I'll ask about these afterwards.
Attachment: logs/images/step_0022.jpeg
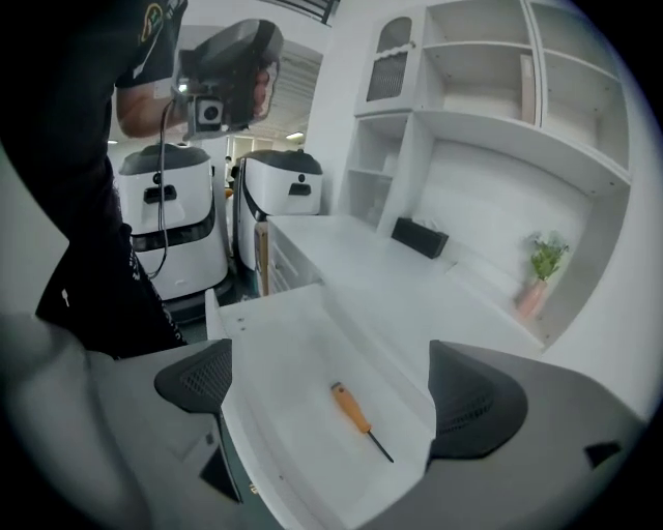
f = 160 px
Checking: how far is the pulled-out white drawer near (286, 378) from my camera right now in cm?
23.5
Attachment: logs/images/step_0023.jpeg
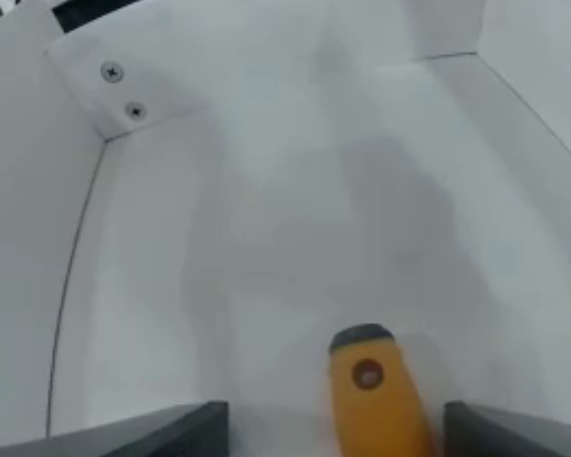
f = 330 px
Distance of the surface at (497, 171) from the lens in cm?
13.8
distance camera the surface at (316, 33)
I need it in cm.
18.8
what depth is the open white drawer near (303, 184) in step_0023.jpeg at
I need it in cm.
16.3
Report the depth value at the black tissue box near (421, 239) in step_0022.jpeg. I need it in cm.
53.7
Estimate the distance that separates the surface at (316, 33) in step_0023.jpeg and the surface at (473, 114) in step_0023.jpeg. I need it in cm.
10.7
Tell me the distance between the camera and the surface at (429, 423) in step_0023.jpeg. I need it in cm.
9.3
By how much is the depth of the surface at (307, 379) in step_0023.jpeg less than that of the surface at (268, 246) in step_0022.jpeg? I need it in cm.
54.3
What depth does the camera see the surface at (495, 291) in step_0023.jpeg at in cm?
10.9
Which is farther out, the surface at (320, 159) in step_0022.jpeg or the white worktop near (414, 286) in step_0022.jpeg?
surface at (320, 159) in step_0022.jpeg
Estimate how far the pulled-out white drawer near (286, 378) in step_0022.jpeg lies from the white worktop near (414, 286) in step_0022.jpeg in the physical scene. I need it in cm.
33.7
